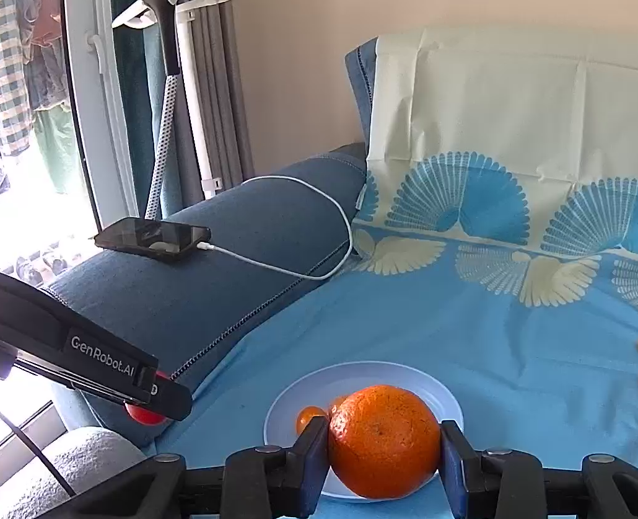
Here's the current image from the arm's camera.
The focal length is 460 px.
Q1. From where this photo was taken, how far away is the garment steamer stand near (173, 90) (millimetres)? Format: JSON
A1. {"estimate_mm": 925}

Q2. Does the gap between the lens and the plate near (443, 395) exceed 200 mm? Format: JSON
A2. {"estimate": true}

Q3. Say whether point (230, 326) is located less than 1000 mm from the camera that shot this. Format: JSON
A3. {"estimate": true}

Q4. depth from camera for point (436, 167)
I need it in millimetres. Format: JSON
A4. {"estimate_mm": 813}

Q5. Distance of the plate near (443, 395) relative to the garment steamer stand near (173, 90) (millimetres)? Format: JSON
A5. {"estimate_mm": 823}

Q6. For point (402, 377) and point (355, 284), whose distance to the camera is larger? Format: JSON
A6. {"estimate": "point (355, 284)"}

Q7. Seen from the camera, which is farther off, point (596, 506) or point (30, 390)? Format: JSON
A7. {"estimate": "point (30, 390)"}

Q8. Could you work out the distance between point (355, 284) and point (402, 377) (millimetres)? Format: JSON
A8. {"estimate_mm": 268}

